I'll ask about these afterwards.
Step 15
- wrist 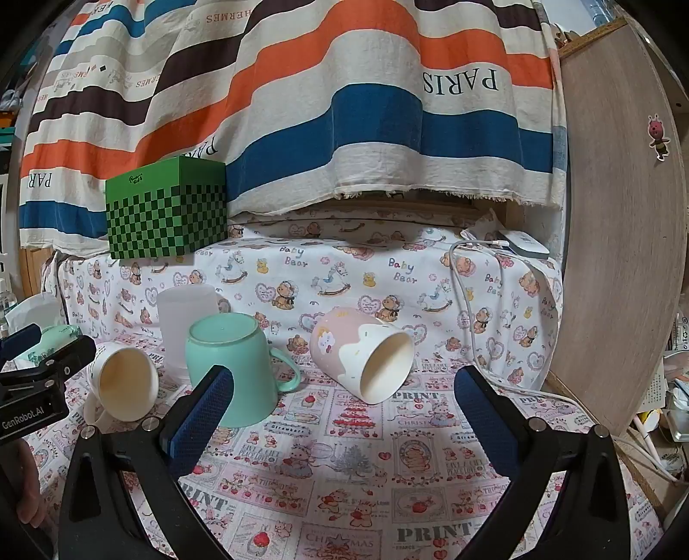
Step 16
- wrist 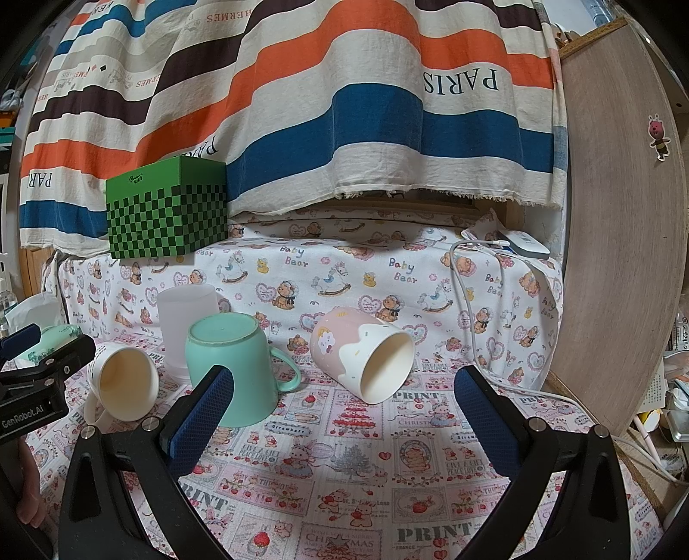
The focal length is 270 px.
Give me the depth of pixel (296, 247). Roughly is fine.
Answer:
Around 32 centimeters.
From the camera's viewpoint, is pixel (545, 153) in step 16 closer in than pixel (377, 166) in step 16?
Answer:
No.
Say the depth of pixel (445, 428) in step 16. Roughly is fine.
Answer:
Maybe 22 centimeters.
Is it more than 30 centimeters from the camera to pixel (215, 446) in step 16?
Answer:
No.
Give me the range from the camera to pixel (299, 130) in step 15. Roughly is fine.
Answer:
Estimated at 28 centimeters.
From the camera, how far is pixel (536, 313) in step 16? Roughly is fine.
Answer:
It's roughly 32 centimeters from the lens.
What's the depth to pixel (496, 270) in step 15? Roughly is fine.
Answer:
Approximately 30 centimeters.
